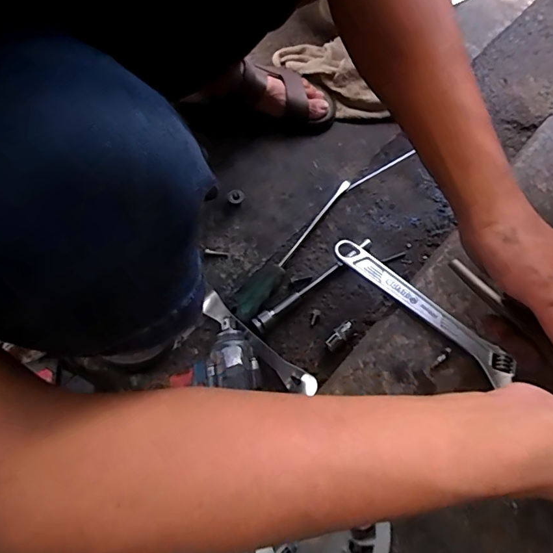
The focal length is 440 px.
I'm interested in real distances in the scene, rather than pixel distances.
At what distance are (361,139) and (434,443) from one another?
1.837 feet

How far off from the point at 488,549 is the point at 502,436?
32.7 cm

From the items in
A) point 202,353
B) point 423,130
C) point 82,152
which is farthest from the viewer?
point 202,353

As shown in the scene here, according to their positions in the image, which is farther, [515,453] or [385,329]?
[385,329]

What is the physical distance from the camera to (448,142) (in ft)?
1.029

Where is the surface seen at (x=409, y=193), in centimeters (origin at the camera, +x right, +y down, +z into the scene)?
(19.8, -12.4, 64.6)

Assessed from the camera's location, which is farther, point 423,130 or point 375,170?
point 375,170

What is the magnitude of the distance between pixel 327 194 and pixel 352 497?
0.499 meters

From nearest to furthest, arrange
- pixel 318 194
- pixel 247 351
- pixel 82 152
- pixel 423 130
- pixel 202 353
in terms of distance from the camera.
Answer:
1. pixel 82 152
2. pixel 423 130
3. pixel 247 351
4. pixel 202 353
5. pixel 318 194

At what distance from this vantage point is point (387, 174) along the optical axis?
0.658 meters

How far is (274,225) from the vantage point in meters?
0.630

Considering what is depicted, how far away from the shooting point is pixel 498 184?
0.965 feet

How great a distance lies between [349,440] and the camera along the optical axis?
20.7 centimetres

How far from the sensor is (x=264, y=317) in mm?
554

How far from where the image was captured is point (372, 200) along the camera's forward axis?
64.6cm

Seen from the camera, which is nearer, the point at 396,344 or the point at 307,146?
the point at 396,344

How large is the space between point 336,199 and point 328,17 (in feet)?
1.050

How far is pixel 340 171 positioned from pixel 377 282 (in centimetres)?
20.9

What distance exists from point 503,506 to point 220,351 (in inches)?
13.01

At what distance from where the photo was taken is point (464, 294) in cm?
54.2

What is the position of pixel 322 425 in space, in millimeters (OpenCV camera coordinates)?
(22, 71, 214)

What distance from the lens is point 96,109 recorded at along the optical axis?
17.2cm

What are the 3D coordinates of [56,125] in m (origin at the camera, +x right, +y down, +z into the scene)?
(-0.087, -0.060, 0.174)
